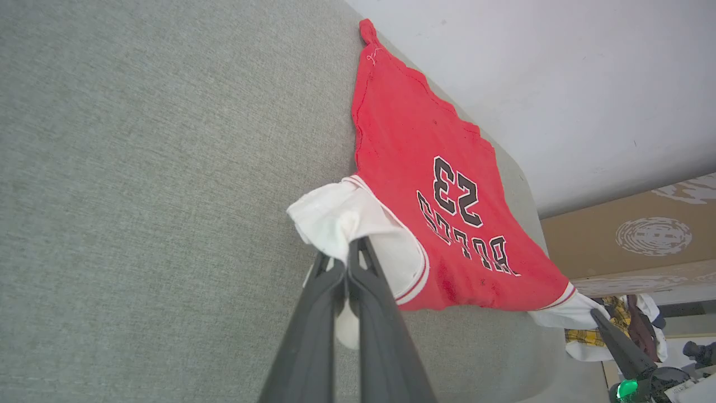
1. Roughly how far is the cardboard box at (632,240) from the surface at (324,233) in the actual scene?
1057 millimetres
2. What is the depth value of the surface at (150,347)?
138 millimetres
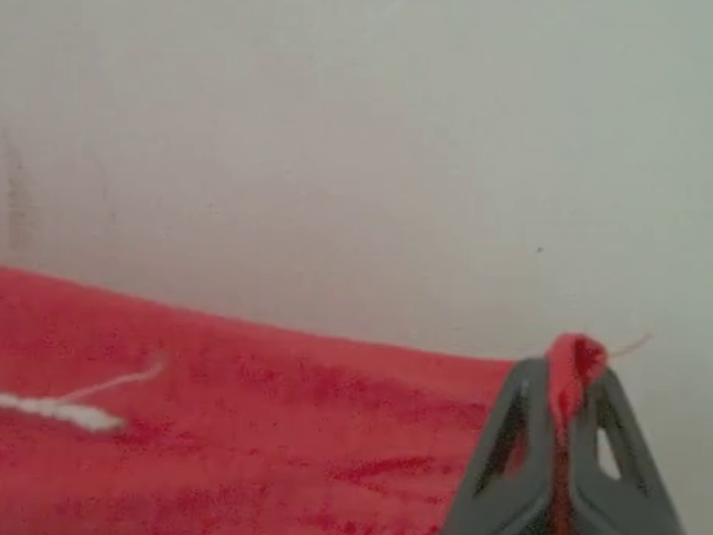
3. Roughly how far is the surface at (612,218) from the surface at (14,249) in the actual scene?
130 millimetres
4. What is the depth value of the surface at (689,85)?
122 millimetres
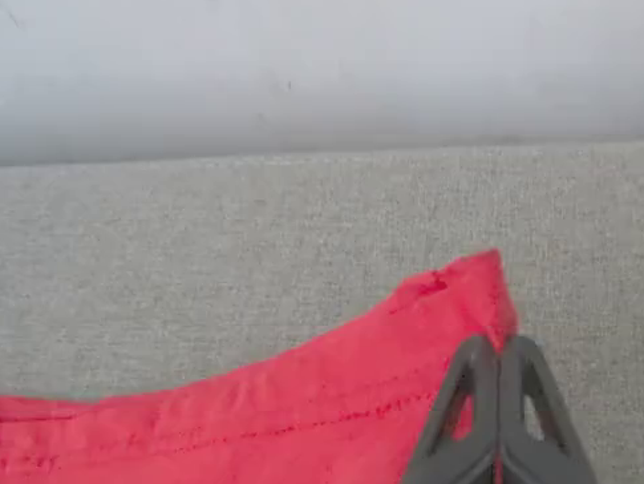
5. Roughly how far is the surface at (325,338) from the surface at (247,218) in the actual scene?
72 millimetres
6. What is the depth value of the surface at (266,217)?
274 millimetres
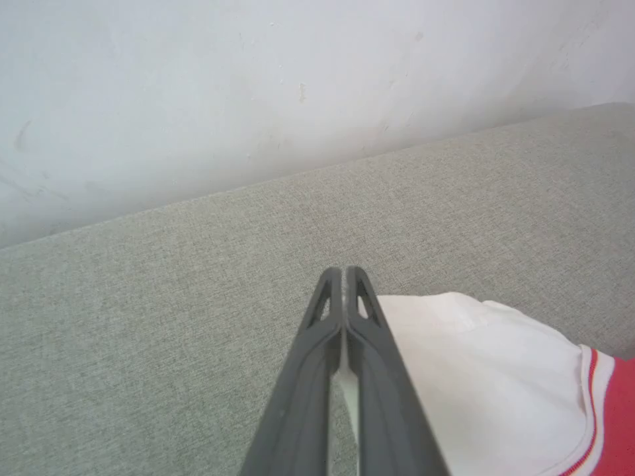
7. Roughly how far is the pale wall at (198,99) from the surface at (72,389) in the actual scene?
225 millimetres
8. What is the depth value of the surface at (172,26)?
233 millimetres
